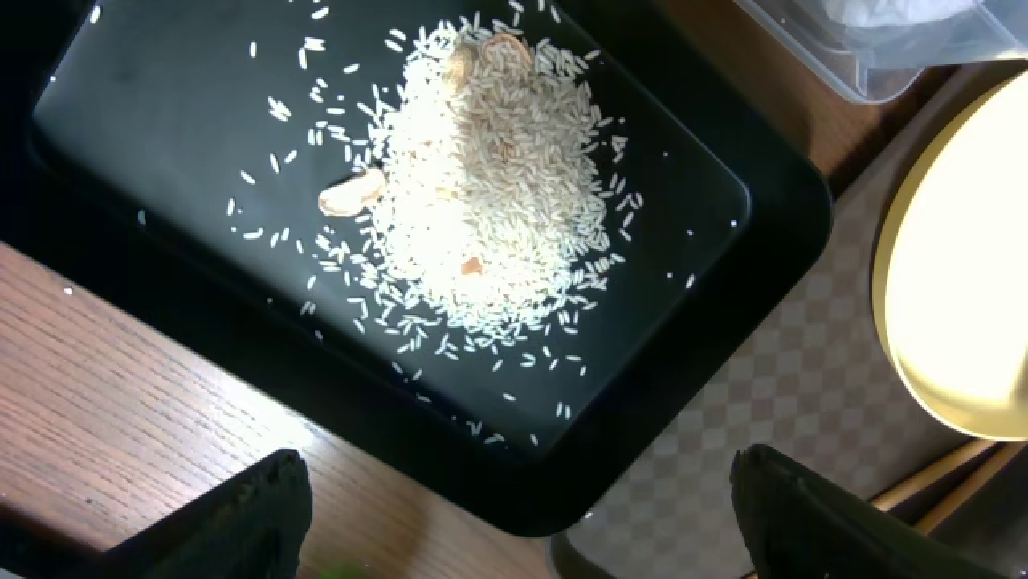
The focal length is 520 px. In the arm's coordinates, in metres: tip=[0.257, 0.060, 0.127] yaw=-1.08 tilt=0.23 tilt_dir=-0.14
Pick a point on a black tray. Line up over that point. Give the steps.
Black tray: at (151, 127)
Spot straight below the gripper: (474, 286)
Error right in the picture ≈ -0.119 m
Error up in the picture ≈ 0.064 m
Picture right, in the arm's axes = (cos(yaw), sin(yaw)) = (cos(-1.08), sin(-1.08)) = (0.471, -0.882)
Picture up, in the arm's axes = (-sin(yaw), cos(yaw)) = (0.882, 0.471)
Move = error right × picture right + error up × picture up = -0.119 × (0.471, -0.882) + 0.064 × (0.882, 0.471) = (0.000, 0.135) m
Target = tip + move = (0.257, 0.060) + (0.000, 0.135) = (0.257, 0.195) m
Length of the move = √(0.000² + 0.135²) = 0.135 m
Lined up before moving (within 0.02 m)? 0.135 ≥ 0.02, so no
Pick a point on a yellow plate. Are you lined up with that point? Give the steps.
Yellow plate: at (951, 256)
Spot straight below the gripper: (474, 286)
Error right in the picture ≈ 0.225 m
Error up in the picture ≈ 0.010 m
Picture right, in the arm's axes = (cos(yaw), sin(yaw)) = (cos(-1.08), sin(-1.08)) = (0.471, -0.882)
Picture up, in the arm's axes = (-sin(yaw), cos(yaw)) = (0.882, 0.471)
Move = error right × picture right + error up × picture up = 0.225 × (0.471, -0.882) + 0.010 × (0.882, 0.471) = (0.115, -0.194) m
Target = tip + move = (0.257, 0.060) + (0.115, -0.194) = (0.372, -0.134) m
Length of the move = √(0.115² + (-0.194)²) = 0.226 m
Lined up (within 0.02 m)? 0.226 ≥ 0.02, so no
